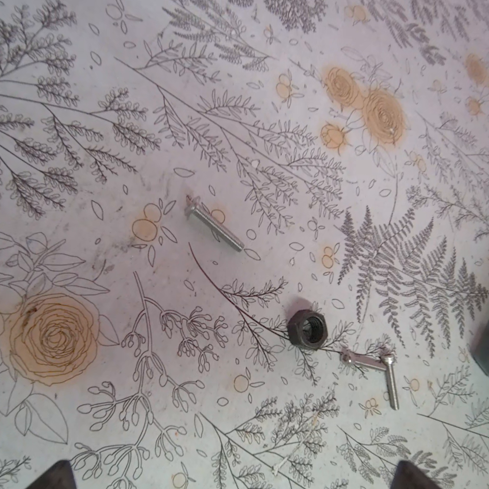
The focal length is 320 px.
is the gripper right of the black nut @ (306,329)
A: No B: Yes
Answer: A
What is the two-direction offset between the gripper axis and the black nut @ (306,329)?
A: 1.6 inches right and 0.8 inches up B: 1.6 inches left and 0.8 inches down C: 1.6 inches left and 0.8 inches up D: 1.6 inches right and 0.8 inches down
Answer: D
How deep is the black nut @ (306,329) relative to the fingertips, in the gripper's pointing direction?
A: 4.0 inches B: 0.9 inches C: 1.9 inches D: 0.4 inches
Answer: A
